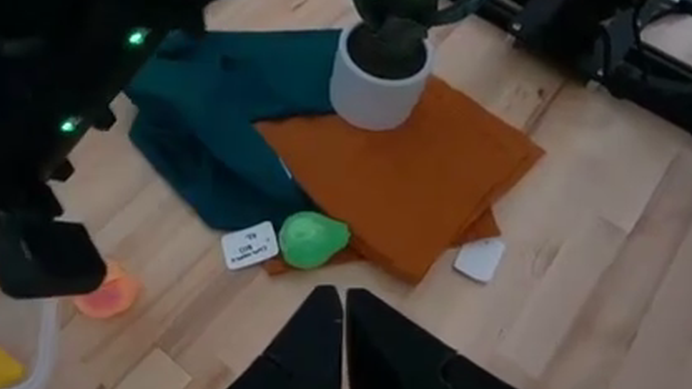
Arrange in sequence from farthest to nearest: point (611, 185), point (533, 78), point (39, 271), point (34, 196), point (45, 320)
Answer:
1. point (533, 78)
2. point (611, 185)
3. point (45, 320)
4. point (34, 196)
5. point (39, 271)

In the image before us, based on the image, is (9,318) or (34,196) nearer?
(34,196)

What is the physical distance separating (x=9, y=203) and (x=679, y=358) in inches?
21.54

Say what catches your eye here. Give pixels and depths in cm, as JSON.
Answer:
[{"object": "teal cloth", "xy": [208, 117], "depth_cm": 50.6}]

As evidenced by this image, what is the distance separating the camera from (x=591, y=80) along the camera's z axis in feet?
2.170

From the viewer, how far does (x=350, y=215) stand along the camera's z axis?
1.652 feet

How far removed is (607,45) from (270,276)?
0.464m

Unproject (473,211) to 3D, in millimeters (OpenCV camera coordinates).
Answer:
(122, 18, 535)

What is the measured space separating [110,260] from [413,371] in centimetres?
42.9

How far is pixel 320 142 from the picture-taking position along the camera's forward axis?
0.564 meters

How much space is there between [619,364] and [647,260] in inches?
4.68

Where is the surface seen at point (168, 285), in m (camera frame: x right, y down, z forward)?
(-0.160, 0.082, 0.468)

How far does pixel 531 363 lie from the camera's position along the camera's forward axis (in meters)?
0.479

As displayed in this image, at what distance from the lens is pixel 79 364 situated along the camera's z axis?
0.422 metres

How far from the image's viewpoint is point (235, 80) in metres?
0.564

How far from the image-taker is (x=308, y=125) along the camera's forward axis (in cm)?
57.5

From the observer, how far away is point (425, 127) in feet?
1.949

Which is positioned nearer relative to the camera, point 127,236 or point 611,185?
point 127,236
